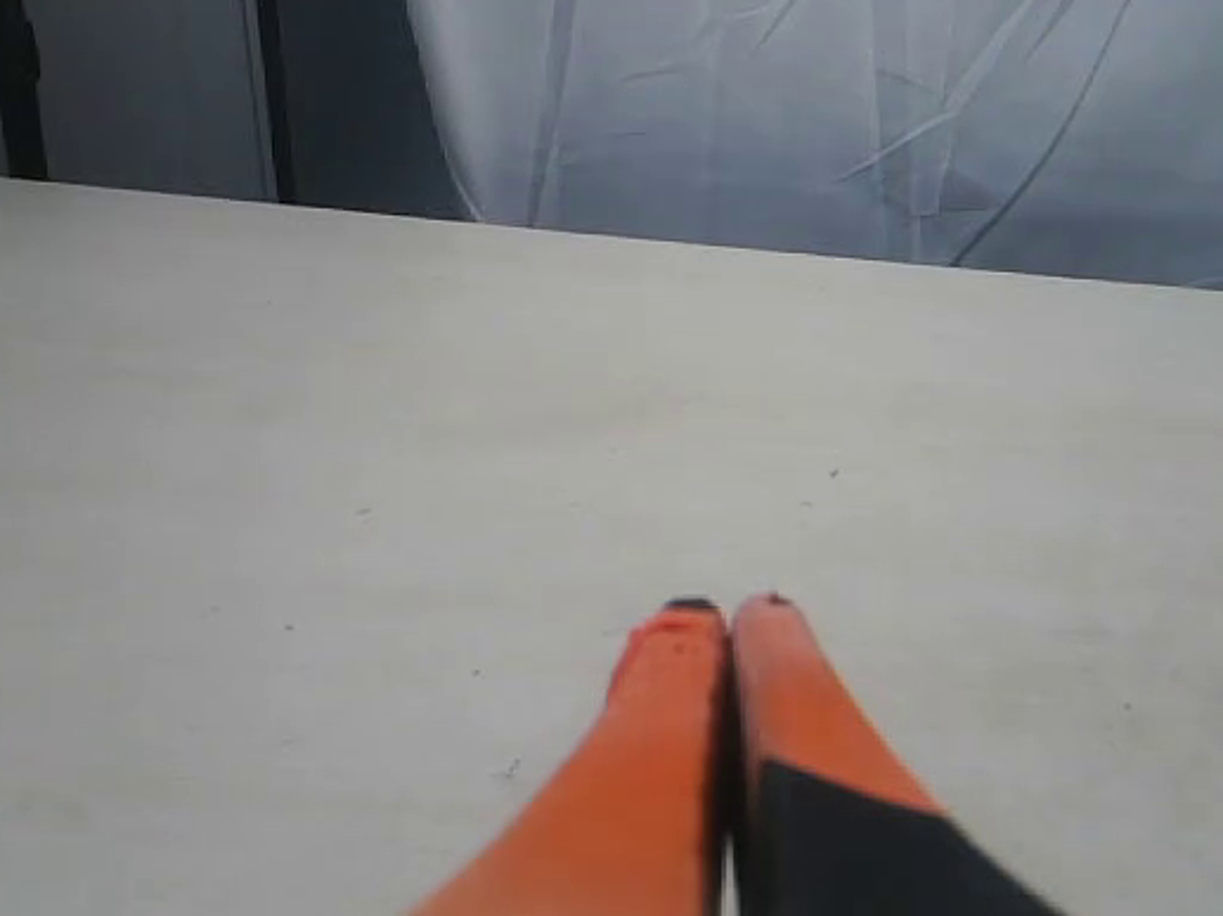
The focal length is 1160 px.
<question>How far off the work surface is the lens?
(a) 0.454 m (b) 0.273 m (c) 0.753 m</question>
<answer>b</answer>
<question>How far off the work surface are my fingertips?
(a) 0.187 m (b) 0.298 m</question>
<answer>a</answer>
